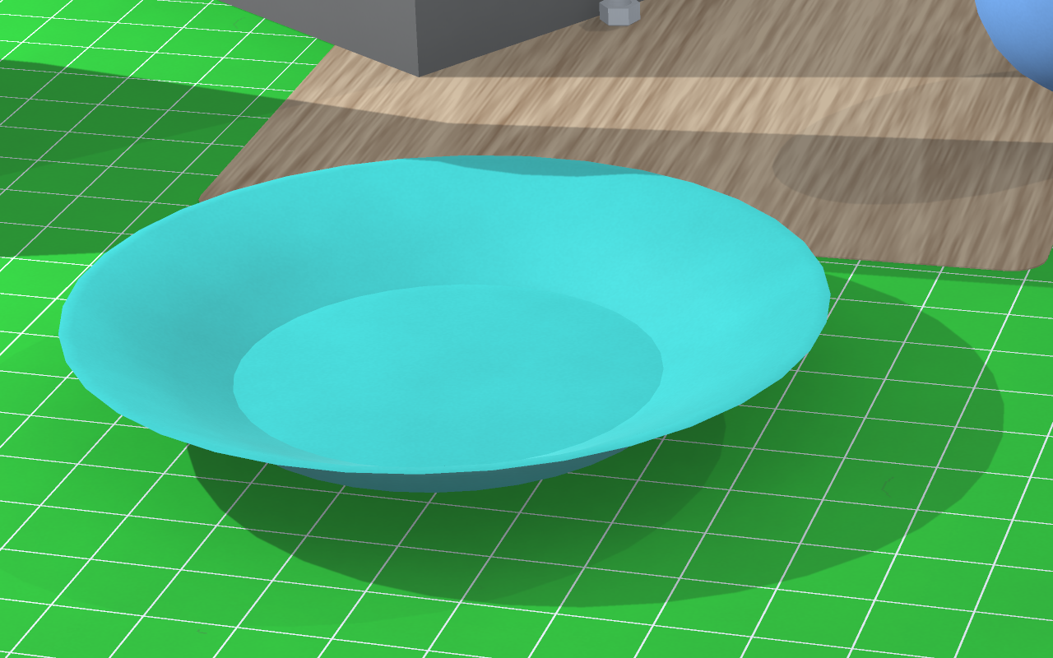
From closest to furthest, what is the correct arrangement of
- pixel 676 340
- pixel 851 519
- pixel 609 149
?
pixel 851 519 → pixel 676 340 → pixel 609 149

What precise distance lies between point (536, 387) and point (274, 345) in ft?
0.21

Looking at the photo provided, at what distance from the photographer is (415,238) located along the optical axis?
902mm

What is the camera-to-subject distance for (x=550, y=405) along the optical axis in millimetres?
832

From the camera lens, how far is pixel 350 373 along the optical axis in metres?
0.85

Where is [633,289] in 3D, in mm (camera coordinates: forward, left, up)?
(879, -24, 9)

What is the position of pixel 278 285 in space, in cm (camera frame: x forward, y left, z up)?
(88.5, 5.7, 1.0)

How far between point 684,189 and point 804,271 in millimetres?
54

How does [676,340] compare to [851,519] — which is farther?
[676,340]

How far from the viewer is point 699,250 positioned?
2.883ft

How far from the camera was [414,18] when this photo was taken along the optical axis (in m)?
1.02

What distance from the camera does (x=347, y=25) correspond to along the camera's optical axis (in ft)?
3.42

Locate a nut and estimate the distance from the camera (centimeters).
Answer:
(619,11), 105.3 centimeters

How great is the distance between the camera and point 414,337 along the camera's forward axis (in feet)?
2.84

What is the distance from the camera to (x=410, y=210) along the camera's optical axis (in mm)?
907

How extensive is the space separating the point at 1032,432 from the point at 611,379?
0.302 ft

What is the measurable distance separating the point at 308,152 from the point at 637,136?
0.08m

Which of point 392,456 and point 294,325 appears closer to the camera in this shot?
point 392,456
